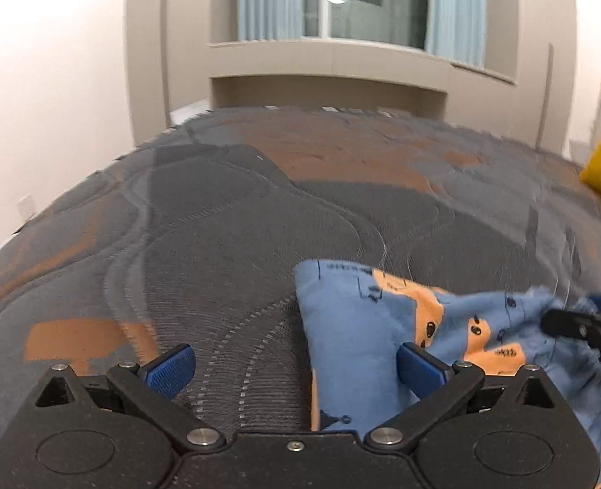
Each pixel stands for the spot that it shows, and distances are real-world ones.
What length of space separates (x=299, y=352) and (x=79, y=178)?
1.612 meters

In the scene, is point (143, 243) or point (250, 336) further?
point (143, 243)

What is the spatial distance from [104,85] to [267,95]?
1.050 m

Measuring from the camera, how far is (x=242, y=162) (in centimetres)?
52.0

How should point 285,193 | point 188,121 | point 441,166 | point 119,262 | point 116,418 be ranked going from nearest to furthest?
point 116,418 < point 119,262 < point 285,193 < point 441,166 < point 188,121

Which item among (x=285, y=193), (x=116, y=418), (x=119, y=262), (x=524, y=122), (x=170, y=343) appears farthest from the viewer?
(x=524, y=122)

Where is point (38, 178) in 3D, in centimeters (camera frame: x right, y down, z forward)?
(-114.5, -32.6, 100.0)

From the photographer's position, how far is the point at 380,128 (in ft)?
2.913

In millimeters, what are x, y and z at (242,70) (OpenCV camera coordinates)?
(-316, -976, 1535)

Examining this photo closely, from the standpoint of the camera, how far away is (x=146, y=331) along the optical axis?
19.6cm

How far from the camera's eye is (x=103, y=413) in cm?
5.7

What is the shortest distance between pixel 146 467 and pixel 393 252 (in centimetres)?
28.2

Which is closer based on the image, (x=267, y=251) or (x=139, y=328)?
(x=139, y=328)

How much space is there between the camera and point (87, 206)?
0.377 m

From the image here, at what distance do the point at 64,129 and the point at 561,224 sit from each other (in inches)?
71.05

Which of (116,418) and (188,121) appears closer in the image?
(116,418)

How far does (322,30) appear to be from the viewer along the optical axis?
1.936 m

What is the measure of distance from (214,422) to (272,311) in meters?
0.094

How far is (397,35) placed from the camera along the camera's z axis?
1991mm

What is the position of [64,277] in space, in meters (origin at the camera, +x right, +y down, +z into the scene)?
(-0.226, 0.025, 0.238)

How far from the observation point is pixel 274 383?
170mm

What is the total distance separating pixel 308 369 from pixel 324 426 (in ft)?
0.230

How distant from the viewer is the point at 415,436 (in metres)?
0.058
